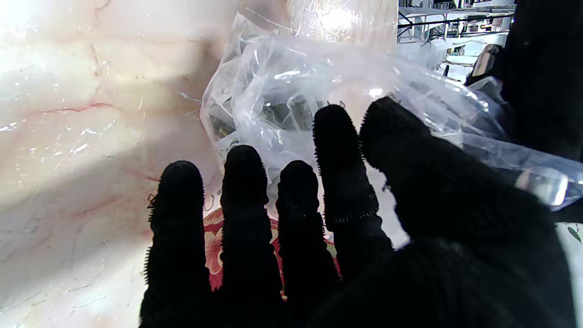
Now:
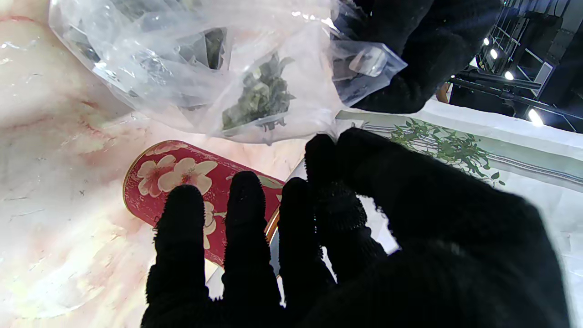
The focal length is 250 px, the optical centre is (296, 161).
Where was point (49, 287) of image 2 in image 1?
out of view
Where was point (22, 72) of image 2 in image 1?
[97, 156]
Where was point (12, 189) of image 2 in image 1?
[77, 278]
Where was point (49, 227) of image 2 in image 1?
[108, 316]
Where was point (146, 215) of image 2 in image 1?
hidden
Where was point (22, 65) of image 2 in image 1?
[97, 150]
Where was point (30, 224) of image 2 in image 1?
[90, 316]
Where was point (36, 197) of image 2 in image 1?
[98, 283]
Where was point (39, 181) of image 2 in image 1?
[102, 266]
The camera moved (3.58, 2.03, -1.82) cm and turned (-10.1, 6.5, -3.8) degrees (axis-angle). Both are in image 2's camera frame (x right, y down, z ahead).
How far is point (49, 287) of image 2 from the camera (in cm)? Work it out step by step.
Match in image 1: out of view, so can't triangulate
Estimated depth: about 22.2 cm
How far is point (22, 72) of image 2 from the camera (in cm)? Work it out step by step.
Match in image 1: (97, 156)
Lens distortion: too large to triangulate
Estimated depth: about 17.4 cm
